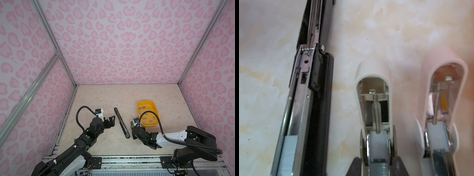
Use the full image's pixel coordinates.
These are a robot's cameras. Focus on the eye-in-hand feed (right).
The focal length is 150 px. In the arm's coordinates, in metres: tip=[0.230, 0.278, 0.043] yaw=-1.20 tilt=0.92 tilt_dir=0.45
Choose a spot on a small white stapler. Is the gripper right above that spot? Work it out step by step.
Small white stapler: at (373, 93)
Going straight down, the gripper lands at: (376, 164)
Offset right in the picture ≈ 0.003 m
Offset up in the picture ≈ 0.034 m
Picture right, in the arm's axes = (cos(yaw), sin(yaw)) = (cos(-1.20), sin(-1.20)) = (0.362, -0.932)
Picture up, in the arm's axes = (-sin(yaw), cos(yaw)) = (0.932, 0.362)
Move = offset right × picture right + offset up × picture up = 0.003 × (0.362, -0.932) + 0.034 × (0.932, 0.362) = (0.033, 0.010) m
New position = tip + move = (0.230, 0.278) + (0.033, 0.010) = (0.263, 0.288) m
Length of the move = √(0.033² + 0.010²) = 0.034 m
Lined up (within 0.02 m)? 0.034 ≥ 0.02, so no
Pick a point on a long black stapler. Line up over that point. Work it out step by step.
Long black stapler: at (312, 74)
Going straight down, the gripper lands at: (376, 164)
Offset right in the picture ≈ -0.056 m
Offset up in the picture ≈ 0.067 m
Picture right, in the arm's axes = (cos(yaw), sin(yaw)) = (cos(-1.20), sin(-1.20)) = (0.362, -0.932)
Picture up, in the arm's axes = (-sin(yaw), cos(yaw)) = (0.932, 0.362)
Move = offset right × picture right + offset up × picture up = -0.056 × (0.362, -0.932) + 0.067 × (0.932, 0.362) = (0.042, 0.076) m
New position = tip + move = (0.230, 0.278) + (0.042, 0.076) = (0.272, 0.354) m
Length of the move = √(0.042² + 0.076²) = 0.087 m
Lined up already (within 0.02 m)? 0.087 ≥ 0.02, so no
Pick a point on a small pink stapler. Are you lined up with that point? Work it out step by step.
Small pink stapler: at (441, 95)
Going straight down, the gripper lands at: (376, 164)
Offset right in the picture ≈ 0.044 m
Offset up in the picture ≈ 0.036 m
Picture right, in the arm's axes = (cos(yaw), sin(yaw)) = (cos(-1.20), sin(-1.20)) = (0.362, -0.932)
Picture up, in the arm's axes = (-sin(yaw), cos(yaw)) = (0.932, 0.362)
Move = offset right × picture right + offset up × picture up = 0.044 × (0.362, -0.932) + 0.036 × (0.932, 0.362) = (0.049, -0.028) m
New position = tip + move = (0.230, 0.278) + (0.049, -0.028) = (0.279, 0.250) m
Length of the move = √(0.049² + (-0.028)²) = 0.056 m
Lined up (within 0.02 m)? 0.056 ≥ 0.02, so no
